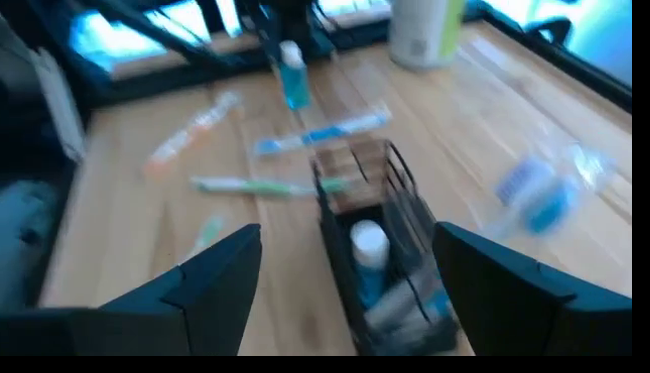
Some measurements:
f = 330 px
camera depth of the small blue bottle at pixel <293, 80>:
46.4cm
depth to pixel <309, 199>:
37.9cm
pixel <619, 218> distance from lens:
32.2cm
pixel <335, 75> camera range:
54.6cm
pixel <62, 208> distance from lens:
40.8cm
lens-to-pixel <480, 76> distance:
50.6cm
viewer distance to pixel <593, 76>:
45.5cm
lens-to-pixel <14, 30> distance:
43.6cm
